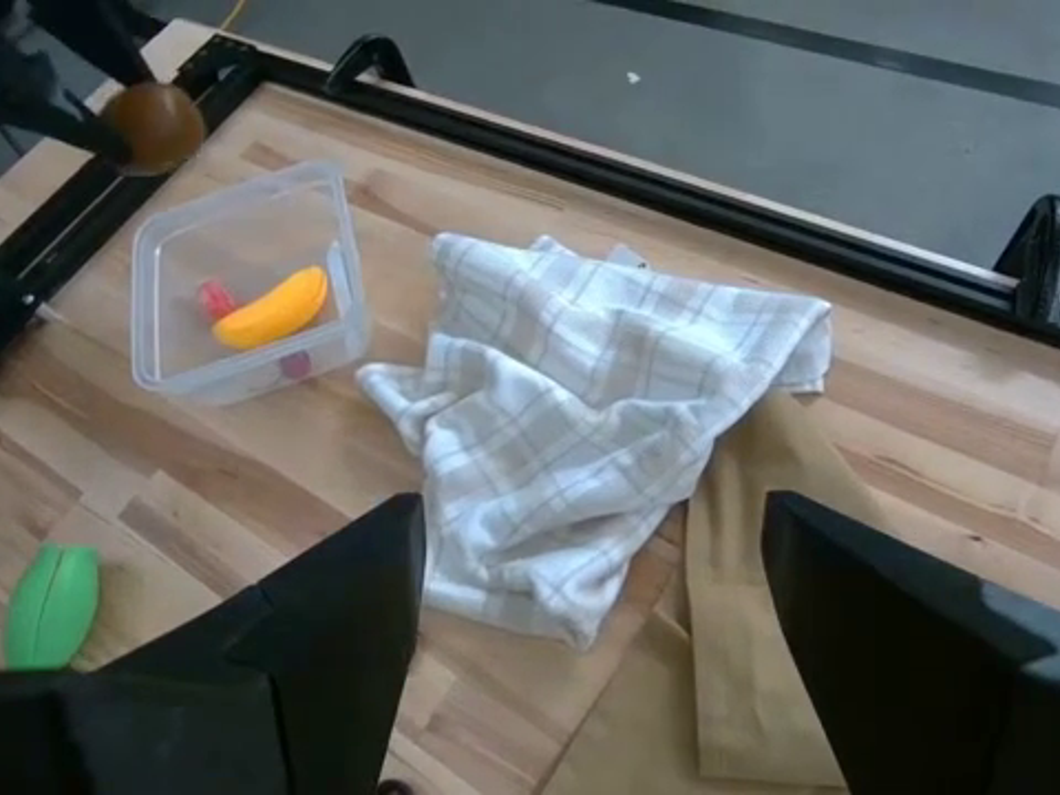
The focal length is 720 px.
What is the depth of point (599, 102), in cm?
187.3
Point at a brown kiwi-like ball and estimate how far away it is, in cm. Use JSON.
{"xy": [151, 111], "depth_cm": 42.5}
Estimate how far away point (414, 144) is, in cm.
64.0
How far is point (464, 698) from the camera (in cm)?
41.4
